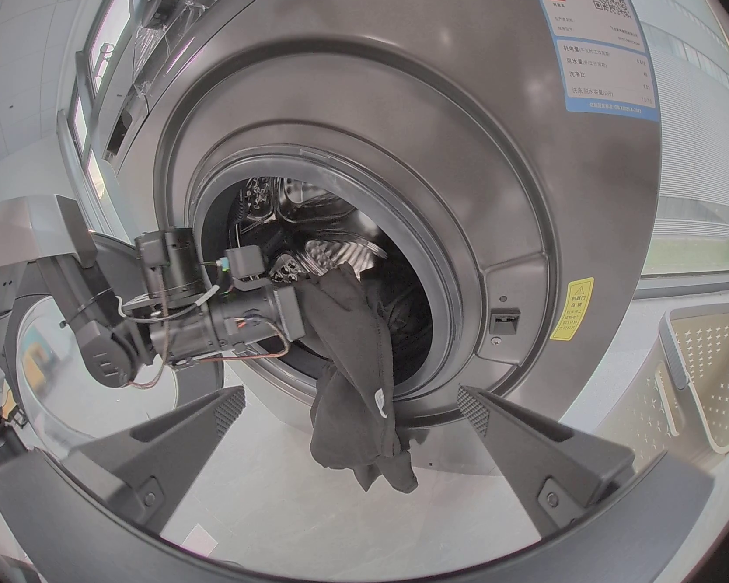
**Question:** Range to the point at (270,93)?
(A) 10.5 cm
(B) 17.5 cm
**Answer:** (A) 10.5 cm

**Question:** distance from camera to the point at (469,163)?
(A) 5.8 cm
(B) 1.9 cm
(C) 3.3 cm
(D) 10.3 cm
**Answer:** (D) 10.3 cm

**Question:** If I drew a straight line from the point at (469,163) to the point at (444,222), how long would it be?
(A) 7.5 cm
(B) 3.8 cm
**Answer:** (B) 3.8 cm

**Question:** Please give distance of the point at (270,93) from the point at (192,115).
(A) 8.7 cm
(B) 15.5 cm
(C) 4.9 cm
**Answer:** (A) 8.7 cm

